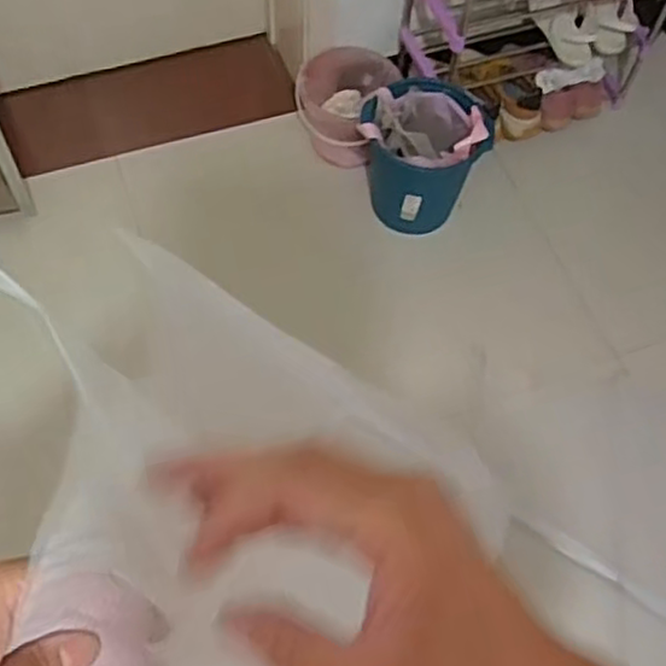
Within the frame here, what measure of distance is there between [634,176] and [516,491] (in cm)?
92.7

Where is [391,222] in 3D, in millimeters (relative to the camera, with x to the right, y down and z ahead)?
(124, -234, 1663)

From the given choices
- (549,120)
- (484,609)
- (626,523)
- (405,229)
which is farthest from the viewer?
(549,120)

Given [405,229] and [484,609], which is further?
[405,229]

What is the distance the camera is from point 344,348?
1.73 m

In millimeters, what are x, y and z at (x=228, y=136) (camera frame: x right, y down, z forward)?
(-236, -444, 1774)

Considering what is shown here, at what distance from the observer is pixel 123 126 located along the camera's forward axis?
2035 mm

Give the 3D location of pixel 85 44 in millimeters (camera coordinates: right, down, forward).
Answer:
(-585, -682, 1848)

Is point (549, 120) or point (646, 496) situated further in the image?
point (549, 120)

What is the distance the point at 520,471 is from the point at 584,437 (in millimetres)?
143

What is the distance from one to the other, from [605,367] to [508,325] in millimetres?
208

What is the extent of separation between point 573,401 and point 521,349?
0.465 feet

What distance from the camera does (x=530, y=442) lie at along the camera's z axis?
1522mm

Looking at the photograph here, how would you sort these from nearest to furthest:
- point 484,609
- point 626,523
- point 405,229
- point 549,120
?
point 484,609, point 626,523, point 405,229, point 549,120

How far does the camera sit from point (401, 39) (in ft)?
5.84

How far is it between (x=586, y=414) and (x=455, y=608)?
4.578 ft

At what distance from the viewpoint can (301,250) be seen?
176.2 centimetres

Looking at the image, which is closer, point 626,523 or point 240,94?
point 626,523

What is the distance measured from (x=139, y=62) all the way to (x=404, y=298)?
91.7cm

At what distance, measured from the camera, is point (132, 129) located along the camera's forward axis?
2.05 metres

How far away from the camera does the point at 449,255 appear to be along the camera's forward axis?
5.290 feet

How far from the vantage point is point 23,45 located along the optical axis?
179.0 cm

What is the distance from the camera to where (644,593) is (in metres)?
1.42
